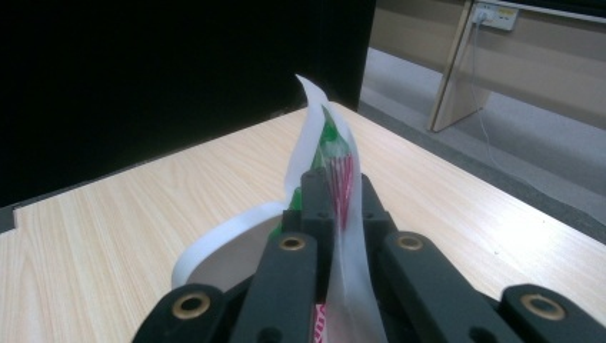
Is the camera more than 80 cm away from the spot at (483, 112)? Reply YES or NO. YES.
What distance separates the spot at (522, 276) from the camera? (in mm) 330 mm.
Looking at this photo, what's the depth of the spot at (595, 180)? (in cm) 150.1 cm from the camera.
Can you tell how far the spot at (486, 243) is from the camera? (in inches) About 14.3 in.
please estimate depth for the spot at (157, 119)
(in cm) It's about 83.8 cm away.
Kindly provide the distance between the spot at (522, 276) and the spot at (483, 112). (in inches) I'd say 77.9 in.
